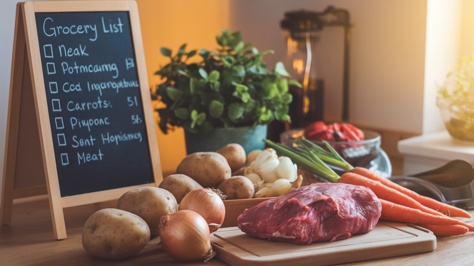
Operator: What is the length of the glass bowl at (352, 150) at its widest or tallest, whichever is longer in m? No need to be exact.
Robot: 0.19 meters
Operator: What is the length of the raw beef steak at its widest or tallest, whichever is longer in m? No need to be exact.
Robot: 0.18 meters
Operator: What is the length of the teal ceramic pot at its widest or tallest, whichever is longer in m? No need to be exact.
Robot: 0.14 meters
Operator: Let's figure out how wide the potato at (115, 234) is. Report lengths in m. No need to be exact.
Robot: 0.06 meters
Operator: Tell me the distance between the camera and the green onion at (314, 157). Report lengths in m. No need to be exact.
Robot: 0.97 meters
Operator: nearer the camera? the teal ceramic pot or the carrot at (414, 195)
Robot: the carrot
